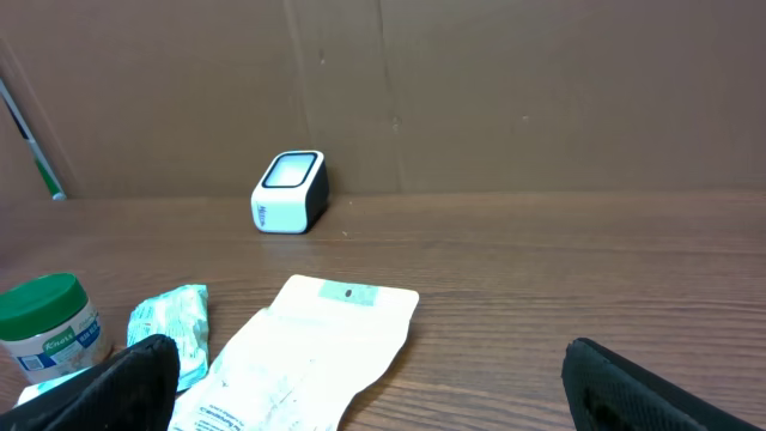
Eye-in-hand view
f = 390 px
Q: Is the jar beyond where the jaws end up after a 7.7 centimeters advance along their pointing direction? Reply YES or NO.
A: YES
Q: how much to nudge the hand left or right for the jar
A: 27.8 centimeters left
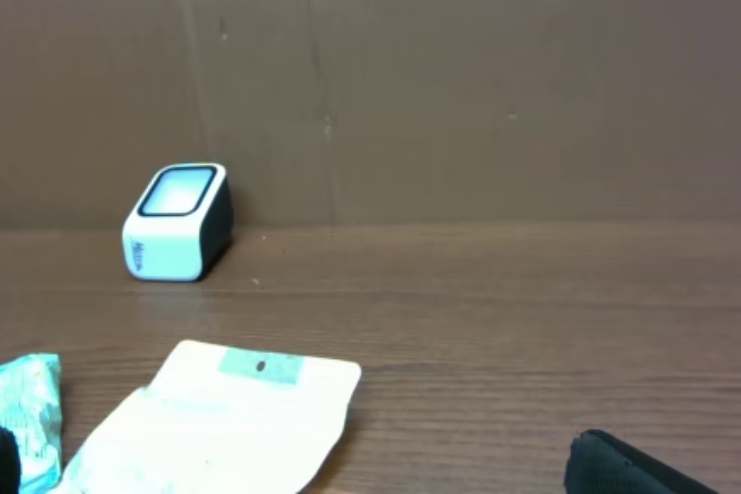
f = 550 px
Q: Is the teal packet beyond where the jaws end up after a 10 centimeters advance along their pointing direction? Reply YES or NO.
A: YES
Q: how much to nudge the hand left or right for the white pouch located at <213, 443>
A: 5.5 centimeters left
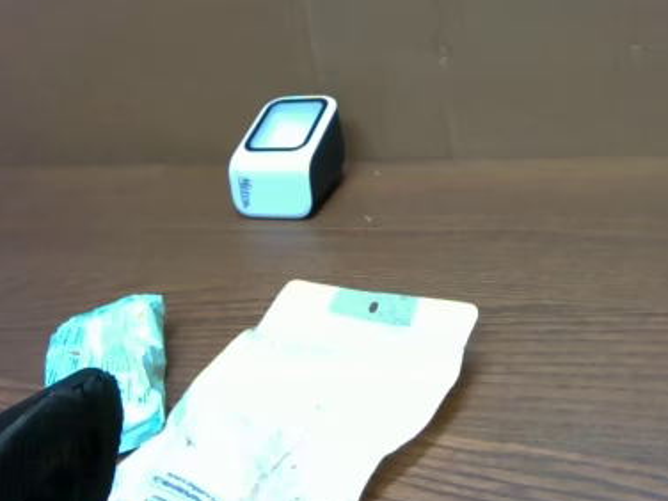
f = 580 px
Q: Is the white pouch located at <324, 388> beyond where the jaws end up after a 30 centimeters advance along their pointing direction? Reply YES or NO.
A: NO
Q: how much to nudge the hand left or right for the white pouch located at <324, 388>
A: 5.5 centimeters left
